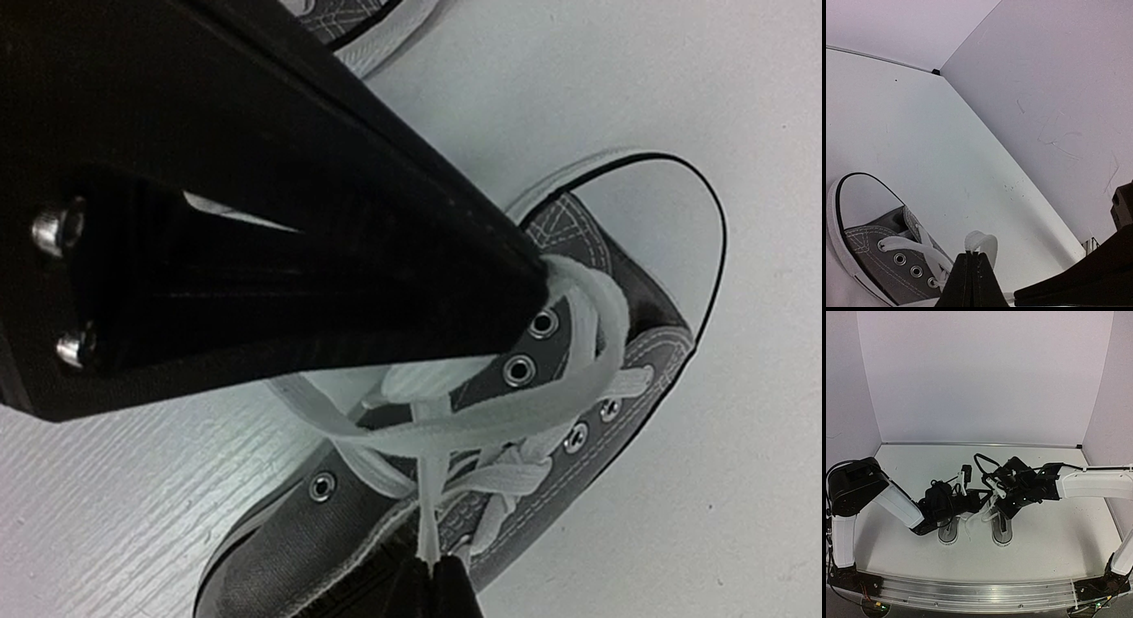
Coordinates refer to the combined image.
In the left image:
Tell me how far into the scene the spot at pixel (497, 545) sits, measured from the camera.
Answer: 15.9 centimeters
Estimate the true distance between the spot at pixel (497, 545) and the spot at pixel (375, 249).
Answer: 12.6 centimeters
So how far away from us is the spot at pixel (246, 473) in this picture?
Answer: 19.4 centimeters
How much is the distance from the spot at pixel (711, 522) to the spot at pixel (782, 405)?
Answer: 6.6 centimeters
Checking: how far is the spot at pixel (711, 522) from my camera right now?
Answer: 21.5 centimeters
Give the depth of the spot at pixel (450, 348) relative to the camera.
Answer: 8.0 centimeters
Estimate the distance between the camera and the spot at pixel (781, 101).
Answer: 23.9 centimeters
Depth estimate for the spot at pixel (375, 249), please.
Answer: 6.5 centimeters
